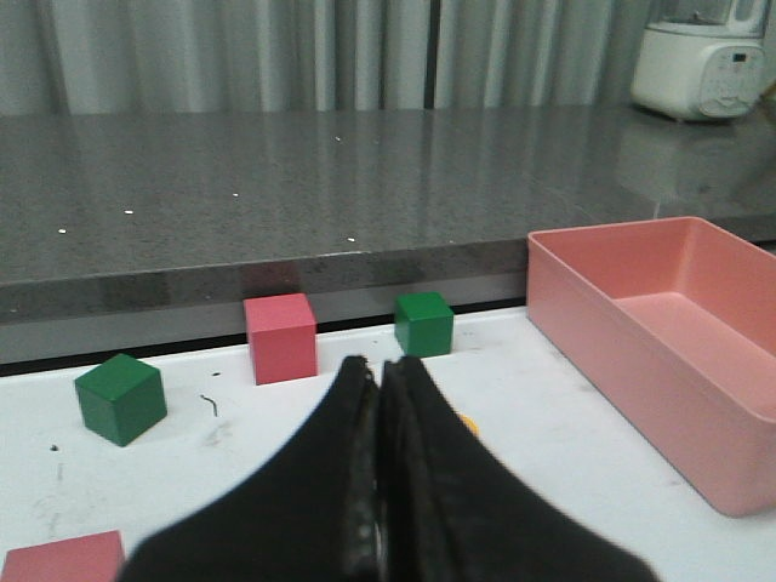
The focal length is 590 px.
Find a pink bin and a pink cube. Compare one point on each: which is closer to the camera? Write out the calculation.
Pink bin: at (658, 308), depth ≈ 73.0 cm
Pink cube: at (281, 320), depth ≈ 55.6 cm
Comparison: 55.6 < 73.0
Answer: pink cube
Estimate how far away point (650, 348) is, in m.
0.495
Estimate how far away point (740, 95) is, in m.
1.213
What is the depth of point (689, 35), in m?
1.184
